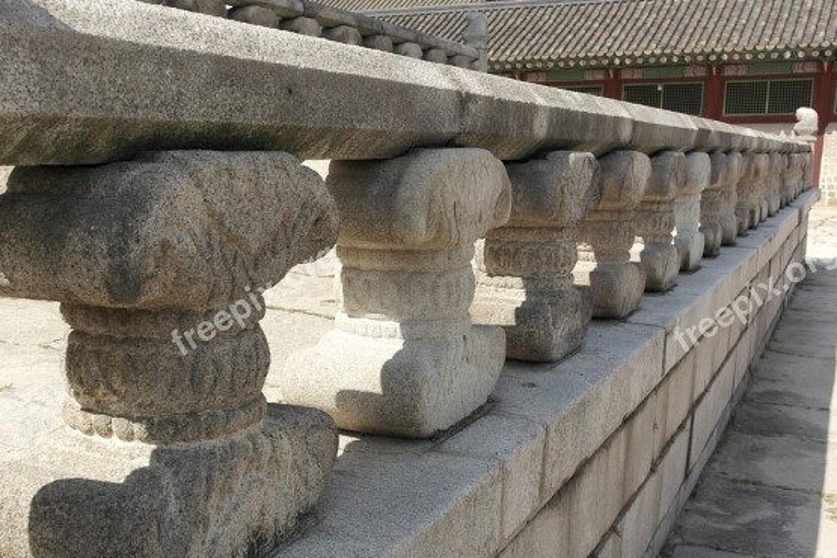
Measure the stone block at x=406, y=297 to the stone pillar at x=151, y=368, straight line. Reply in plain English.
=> I get 0.68 m.
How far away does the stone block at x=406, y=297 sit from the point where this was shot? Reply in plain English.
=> Its depth is about 2.34 m.
